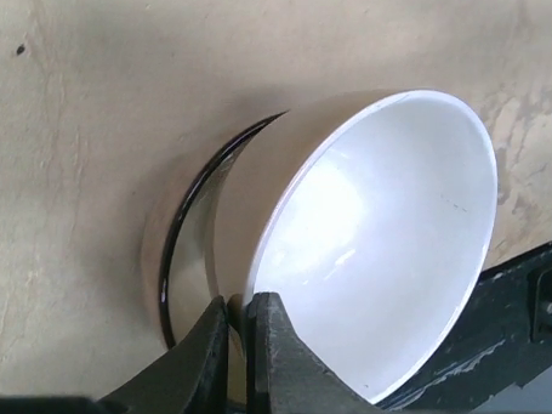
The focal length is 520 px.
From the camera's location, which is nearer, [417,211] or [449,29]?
[417,211]

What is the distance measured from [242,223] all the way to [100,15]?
5.03 inches

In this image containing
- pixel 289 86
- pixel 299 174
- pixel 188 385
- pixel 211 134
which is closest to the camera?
pixel 188 385

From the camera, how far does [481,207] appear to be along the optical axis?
195mm

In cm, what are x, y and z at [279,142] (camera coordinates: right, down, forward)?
(0.1, -1.8, 14.9)

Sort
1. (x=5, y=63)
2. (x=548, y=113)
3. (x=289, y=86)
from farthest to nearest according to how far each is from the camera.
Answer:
(x=548, y=113) → (x=289, y=86) → (x=5, y=63)

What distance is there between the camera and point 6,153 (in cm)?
20.4

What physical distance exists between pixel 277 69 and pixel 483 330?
28.7cm

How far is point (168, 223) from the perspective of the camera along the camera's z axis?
0.769 feet

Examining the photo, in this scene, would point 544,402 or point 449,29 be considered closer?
point 449,29

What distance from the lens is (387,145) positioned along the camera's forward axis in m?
0.196

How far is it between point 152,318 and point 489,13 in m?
0.297

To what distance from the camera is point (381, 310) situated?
21.0cm

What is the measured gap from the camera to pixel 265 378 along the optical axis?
86 mm

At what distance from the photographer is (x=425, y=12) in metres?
0.321

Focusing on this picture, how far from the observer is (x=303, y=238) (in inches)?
8.29

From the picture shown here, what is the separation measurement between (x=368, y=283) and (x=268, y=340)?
0.380 feet

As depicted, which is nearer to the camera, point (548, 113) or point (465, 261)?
point (465, 261)

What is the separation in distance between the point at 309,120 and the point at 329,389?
8.8cm

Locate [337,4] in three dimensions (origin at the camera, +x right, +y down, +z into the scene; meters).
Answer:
(0.033, -0.109, 0.282)

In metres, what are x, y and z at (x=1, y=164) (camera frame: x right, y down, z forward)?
(-0.107, -0.017, 0.203)

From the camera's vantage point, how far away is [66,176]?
21.8cm
